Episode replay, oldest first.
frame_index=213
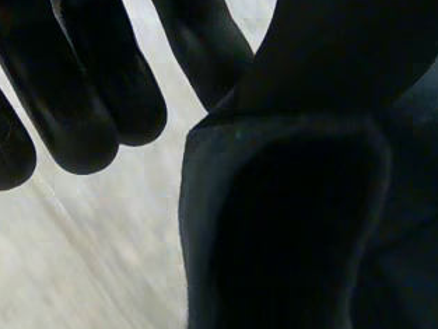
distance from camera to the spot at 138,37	90.8 cm.
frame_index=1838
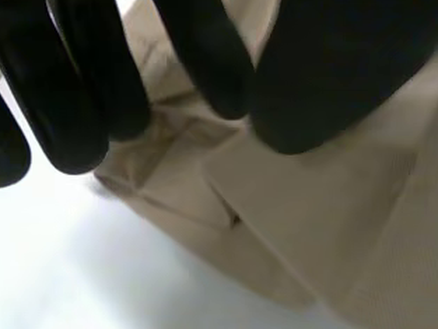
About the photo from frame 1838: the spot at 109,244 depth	24.4 cm.
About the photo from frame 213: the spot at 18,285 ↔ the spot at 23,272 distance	1.7 cm.
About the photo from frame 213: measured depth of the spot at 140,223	74.2 cm.
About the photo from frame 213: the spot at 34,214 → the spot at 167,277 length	19.6 cm.
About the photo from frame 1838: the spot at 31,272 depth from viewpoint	27.3 cm.
